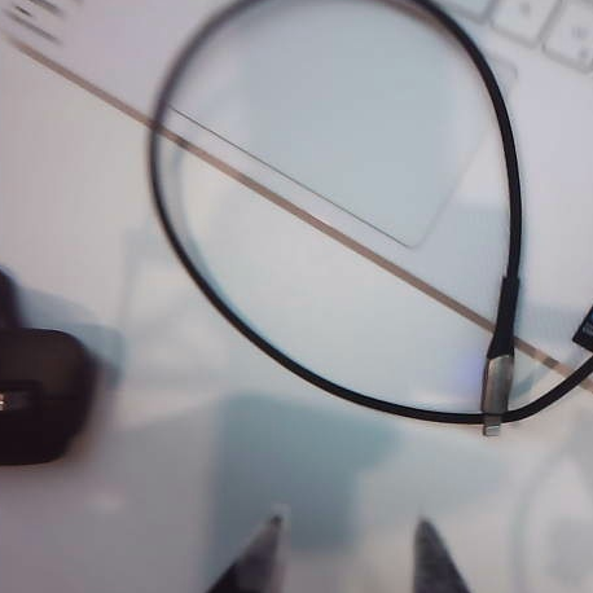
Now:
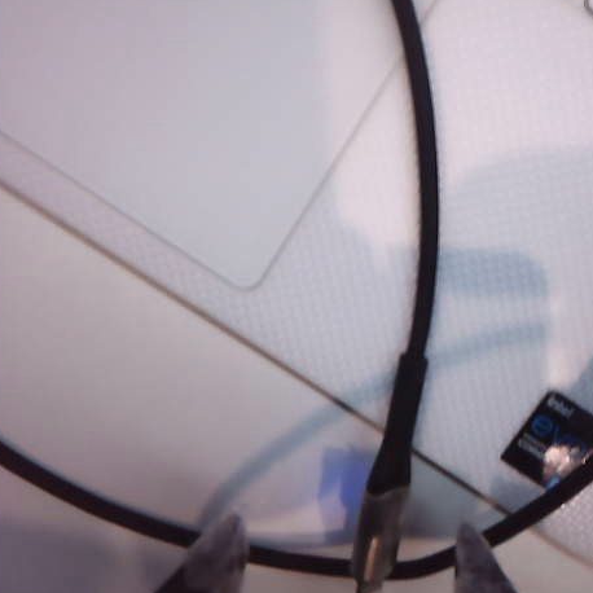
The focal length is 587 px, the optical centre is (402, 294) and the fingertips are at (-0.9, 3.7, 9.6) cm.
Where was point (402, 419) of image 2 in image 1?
[504, 314]
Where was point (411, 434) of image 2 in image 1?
[510, 323]
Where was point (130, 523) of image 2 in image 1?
[345, 396]
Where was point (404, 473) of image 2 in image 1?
[509, 346]
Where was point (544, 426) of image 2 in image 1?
out of view
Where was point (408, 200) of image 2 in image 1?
[502, 189]
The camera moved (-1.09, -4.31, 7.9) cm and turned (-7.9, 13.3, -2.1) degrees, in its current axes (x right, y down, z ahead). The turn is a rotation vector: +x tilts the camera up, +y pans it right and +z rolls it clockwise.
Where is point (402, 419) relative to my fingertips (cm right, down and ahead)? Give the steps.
Match in image 1: (504, 314)
Lens distortion: small
Without the rotation = (504, 314) rotated by (7.9, -13.3, 2.1) degrees = (367, 234)
Parallax in y = 234 − 419 = -185 px
Pixels from centre = 234 − 294 = -60 px
Depth = (focal length × move down − pixels from centre × move ahead) ÷ parallax = (587 × (-4.31) − (-60) × 7.9) ÷ (-185) = (-2529.97 − (-474)) ÷ (-185) = -2055.97 ÷ (-185) = 11.1 cm
Right of the camera = (x − centre x) × depth ÷ focal length = (402 − 402) × 11.1 ÷ 587 = 0.0 cm
Down from the camera = (y − centre y) × depth ÷ focal length = (419 − 294) × 11.1 ÷ 587 = 2.4 cm
Offset = (right, down, depth) − fingertips = (0.0, 2.4, 11.1) − (-0.9, 3.7, 9.6) = (0.9, -1.3, 1.5) cm
Would closing now pinch that exact spot? no
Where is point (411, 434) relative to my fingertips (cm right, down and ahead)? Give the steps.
Match in image 1: (510, 323)
Lens distortion: small
Without the rotation = (510, 323) rotated by (7.9, -13.3, 2.1) degrees = (373, 243)
Parallax in y = 243 − 434 = -191 px
Pixels from centre = 243 − 294 = -51 px
Depth = (focal length × move down − pixels from centre × move ahead) ÷ parallax = (587 × (-4.31) − (-51) × 7.9) ÷ (-191) = (-2529.97 − (-402.9)) ÷ (-191) = -2127.07 ÷ (-191) = 11.1 cm
Right of the camera = (x − centre x) × depth ÷ focal length = (411 − 402) × 11.1 ÷ 587 = 0.2 cm
Down from the camera = (y − centre y) × depth ÷ focal length = (434 − 294) × 11.1 ÷ 587 = 2.6 cm
Offset = (right, down, depth) − fingertips = (0.2, 2.6, 11.1) − (-0.9, 3.7, 9.6) = (1.1, -1.1, 1.5) cm
Would closing now pinch that exact spot? no
